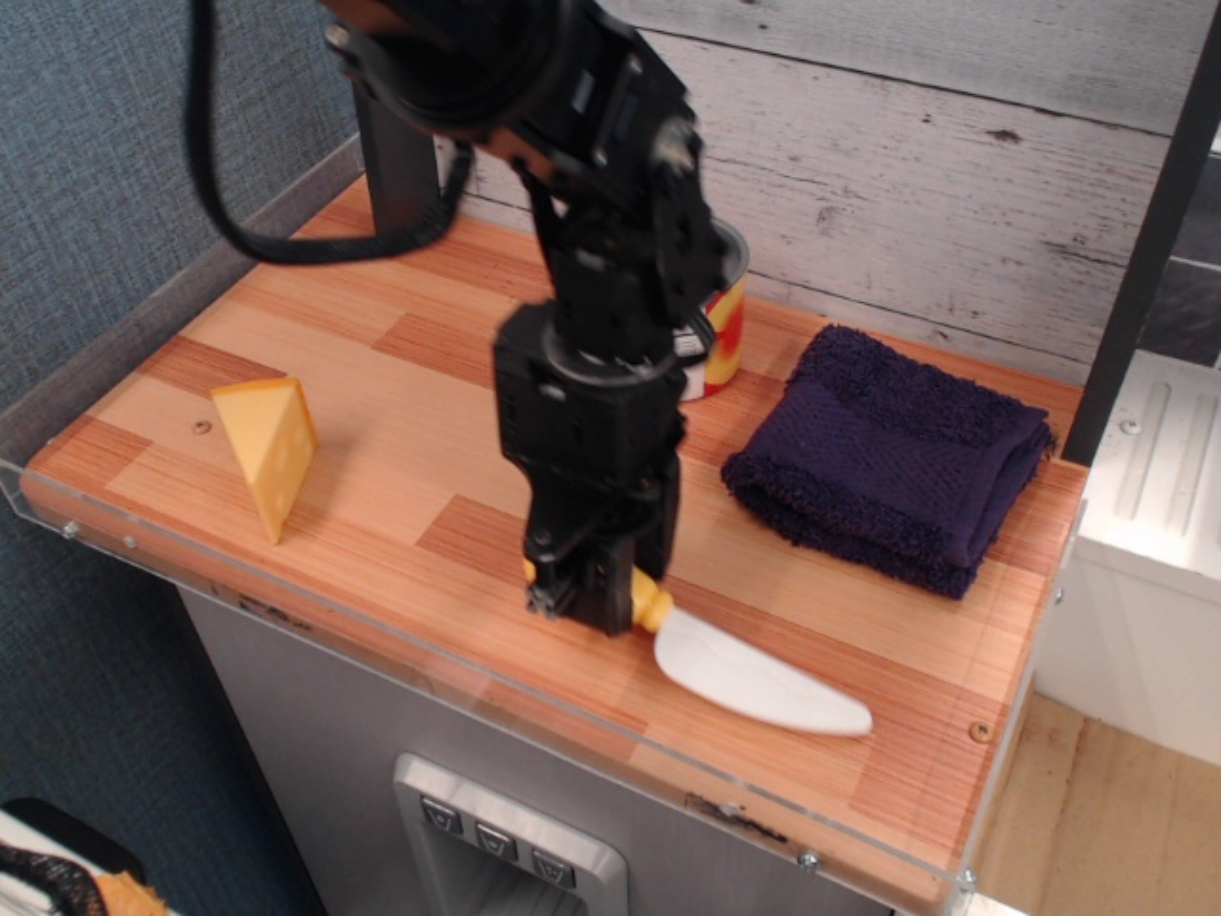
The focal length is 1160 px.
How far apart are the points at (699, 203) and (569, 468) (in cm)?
9.9
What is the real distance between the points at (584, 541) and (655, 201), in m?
0.12
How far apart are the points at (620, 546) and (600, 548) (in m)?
0.008
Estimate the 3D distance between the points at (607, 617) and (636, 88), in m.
0.18
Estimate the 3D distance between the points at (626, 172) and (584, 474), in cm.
11.8
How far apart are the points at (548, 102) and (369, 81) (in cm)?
5.1
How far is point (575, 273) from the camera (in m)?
0.33
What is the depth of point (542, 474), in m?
0.37
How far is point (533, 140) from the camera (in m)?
0.25
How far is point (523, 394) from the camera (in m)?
0.36
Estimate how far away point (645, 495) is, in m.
0.41
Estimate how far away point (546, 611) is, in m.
0.36
